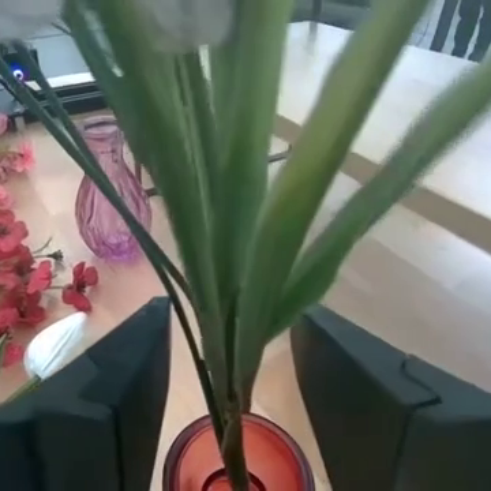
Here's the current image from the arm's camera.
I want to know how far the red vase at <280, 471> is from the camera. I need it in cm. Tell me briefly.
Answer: Maybe 12.8 cm.
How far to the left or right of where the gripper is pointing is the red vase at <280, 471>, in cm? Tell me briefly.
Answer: 1.5 cm to the right, roughly.
